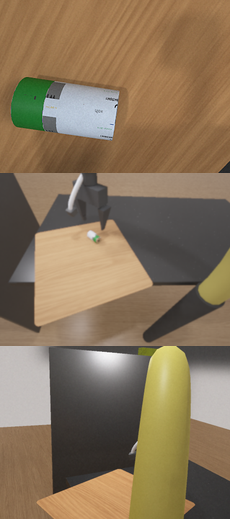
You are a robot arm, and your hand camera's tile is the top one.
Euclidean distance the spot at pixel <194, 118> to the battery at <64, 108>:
9.4 cm
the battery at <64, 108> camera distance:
11.9 cm
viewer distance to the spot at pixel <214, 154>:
15.8 cm
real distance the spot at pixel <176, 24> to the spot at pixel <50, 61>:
8.9 cm
